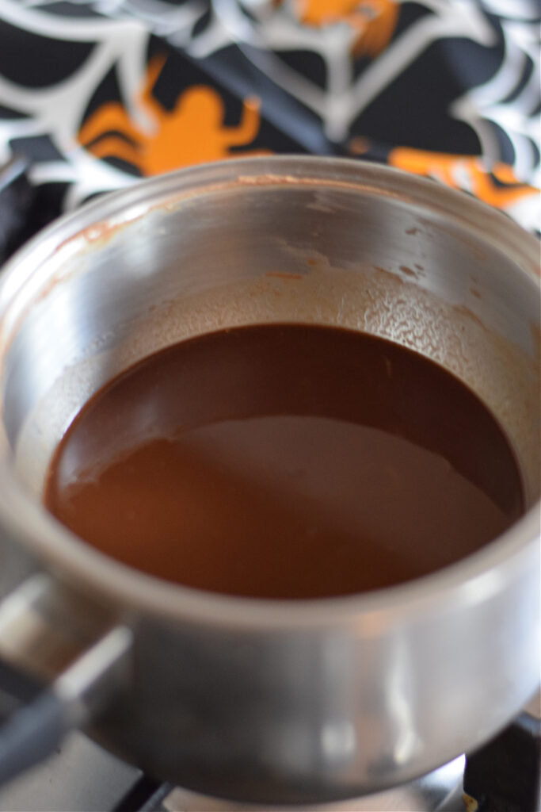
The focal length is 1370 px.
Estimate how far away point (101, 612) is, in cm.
33.0
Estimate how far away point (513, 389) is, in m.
0.43
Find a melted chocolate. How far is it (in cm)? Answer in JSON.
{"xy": [284, 464], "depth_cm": 42.8}
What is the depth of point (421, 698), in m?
0.34
